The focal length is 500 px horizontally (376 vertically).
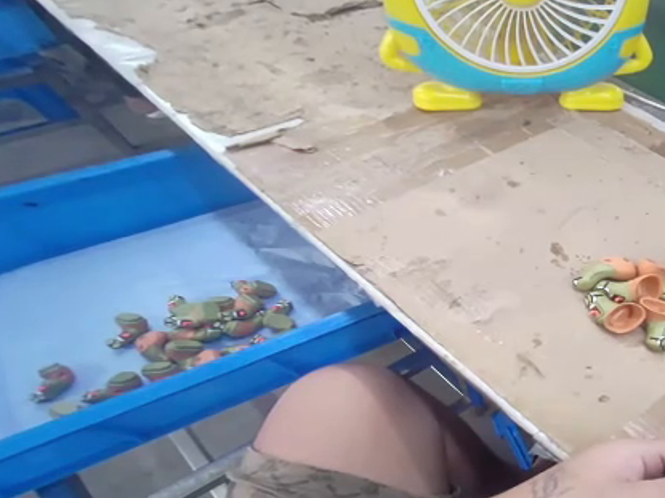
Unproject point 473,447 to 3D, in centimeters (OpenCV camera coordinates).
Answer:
(13.5, 28.5, 51.5)

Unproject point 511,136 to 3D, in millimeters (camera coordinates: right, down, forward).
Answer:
(174, -158, 523)

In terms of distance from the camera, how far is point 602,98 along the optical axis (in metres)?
0.525

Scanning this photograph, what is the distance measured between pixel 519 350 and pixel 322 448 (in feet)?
0.667

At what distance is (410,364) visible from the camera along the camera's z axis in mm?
589

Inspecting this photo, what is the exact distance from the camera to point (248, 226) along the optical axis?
855 mm

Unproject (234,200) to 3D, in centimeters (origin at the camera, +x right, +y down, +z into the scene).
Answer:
(-12.5, -8.8, 89.0)

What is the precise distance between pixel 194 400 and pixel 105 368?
0.550ft

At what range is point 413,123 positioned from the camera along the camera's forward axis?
0.575 meters

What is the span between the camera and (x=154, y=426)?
0.639 meters

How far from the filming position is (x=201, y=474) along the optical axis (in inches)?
23.73

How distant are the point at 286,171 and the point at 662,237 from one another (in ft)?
1.184

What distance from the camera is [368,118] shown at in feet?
1.953

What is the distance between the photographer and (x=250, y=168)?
1.885 ft

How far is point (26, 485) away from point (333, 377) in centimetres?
38.5

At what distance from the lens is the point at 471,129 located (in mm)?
546

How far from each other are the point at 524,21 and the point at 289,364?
50.7cm
